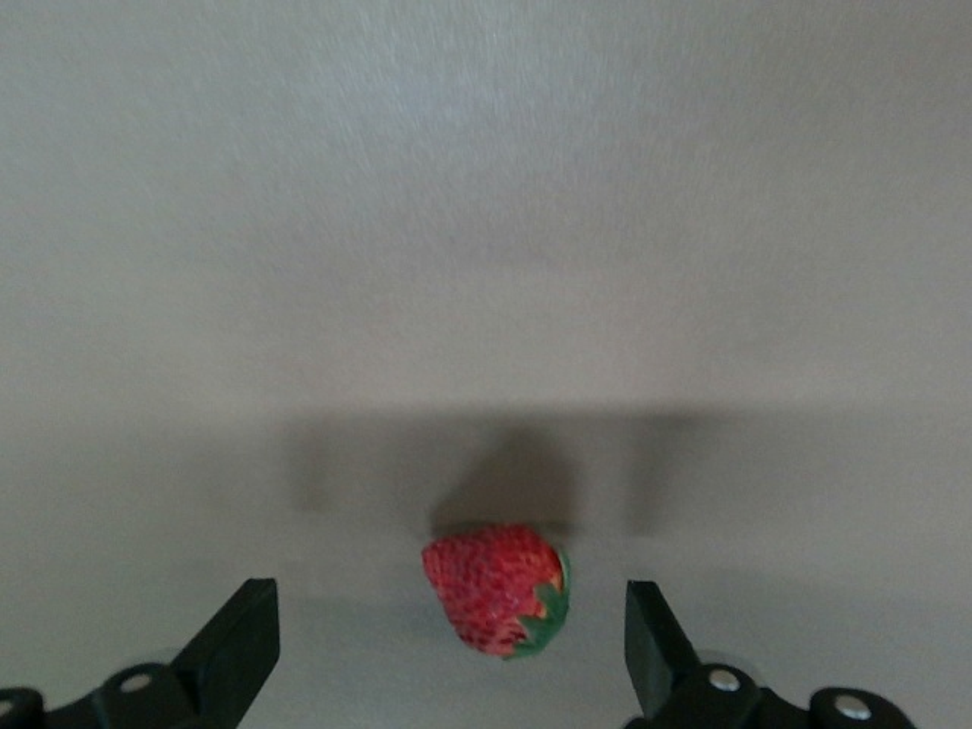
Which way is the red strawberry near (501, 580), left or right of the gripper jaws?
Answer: Right.
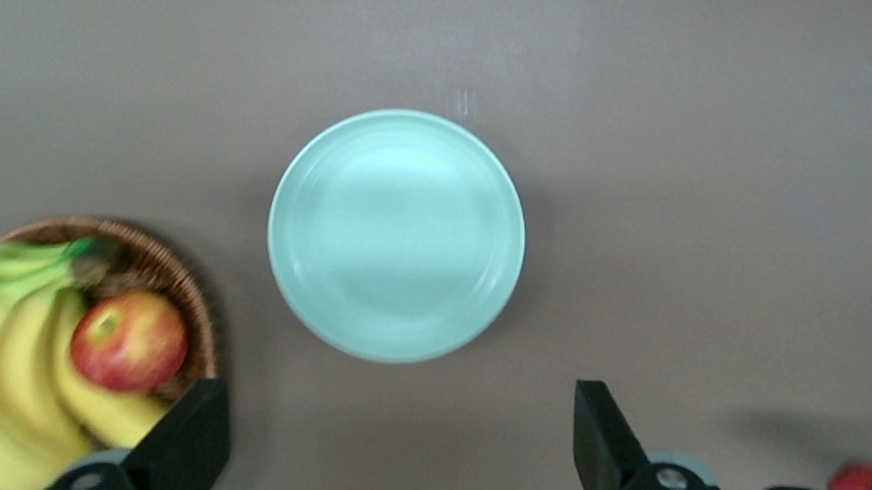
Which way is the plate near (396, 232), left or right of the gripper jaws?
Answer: Left.
